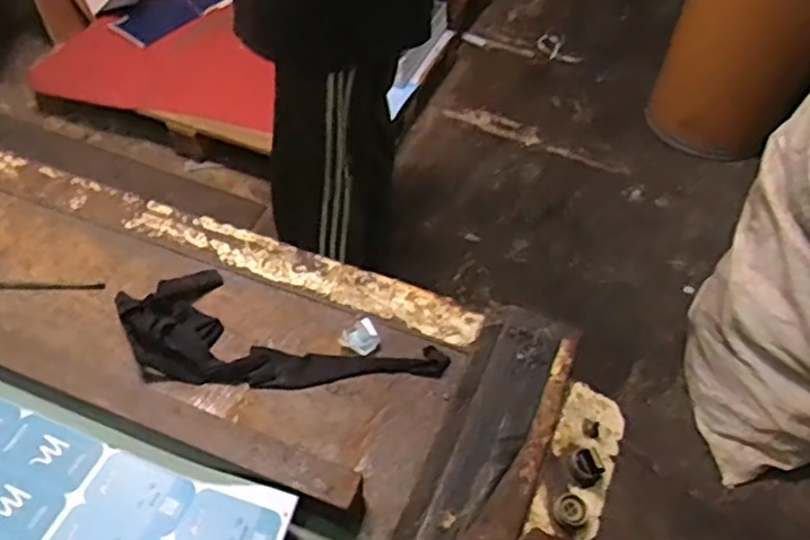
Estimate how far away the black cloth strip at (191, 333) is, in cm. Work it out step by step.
Edges: (127, 339), (451, 360)
Real size ≈ 33.7 cm
Apparent size = √((451 − 127)² + (360 − 339)²) = 325 px
Focal length ≈ 710 px
Depth = focal length × real size ÷ apparent size = 710 × 33.7 ÷ 325 = 73.6 cm
